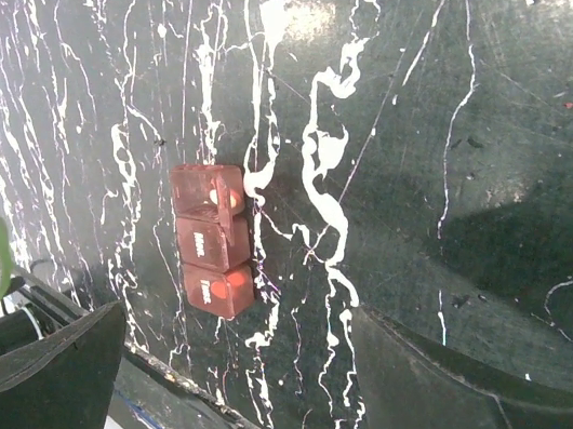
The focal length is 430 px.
- fingertip-to-box @ <209, 257> distance: 0.090 m
